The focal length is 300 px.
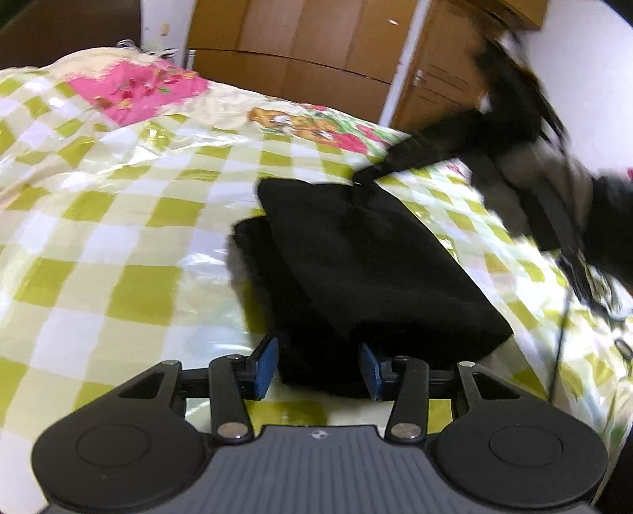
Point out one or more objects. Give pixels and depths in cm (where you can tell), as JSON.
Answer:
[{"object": "bed", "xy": [118, 221], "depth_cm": 25.0}, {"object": "black pants", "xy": [367, 260]}, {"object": "dark sleeve", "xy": [609, 225]}]

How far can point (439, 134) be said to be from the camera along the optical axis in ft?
0.595

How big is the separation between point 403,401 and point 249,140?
54.5 cm

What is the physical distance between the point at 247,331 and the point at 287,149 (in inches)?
16.33

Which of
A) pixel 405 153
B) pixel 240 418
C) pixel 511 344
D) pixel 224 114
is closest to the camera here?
pixel 240 418

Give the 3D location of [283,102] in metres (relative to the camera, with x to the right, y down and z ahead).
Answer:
(-0.138, -0.664, 0.996)

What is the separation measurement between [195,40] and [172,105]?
5.789 feet

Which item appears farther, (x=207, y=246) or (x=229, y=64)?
(x=229, y=64)

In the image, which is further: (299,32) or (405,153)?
(299,32)

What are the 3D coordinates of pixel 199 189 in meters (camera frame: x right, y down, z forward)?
(-0.145, -0.103, 0.326)

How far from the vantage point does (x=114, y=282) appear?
200mm

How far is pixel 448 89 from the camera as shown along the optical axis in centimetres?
233.2

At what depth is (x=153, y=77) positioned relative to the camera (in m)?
0.692

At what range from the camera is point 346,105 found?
2043 mm

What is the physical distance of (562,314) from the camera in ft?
1.138

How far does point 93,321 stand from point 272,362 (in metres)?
0.154

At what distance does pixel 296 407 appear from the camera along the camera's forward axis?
0.549 ft

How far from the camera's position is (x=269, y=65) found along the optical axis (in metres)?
1.785
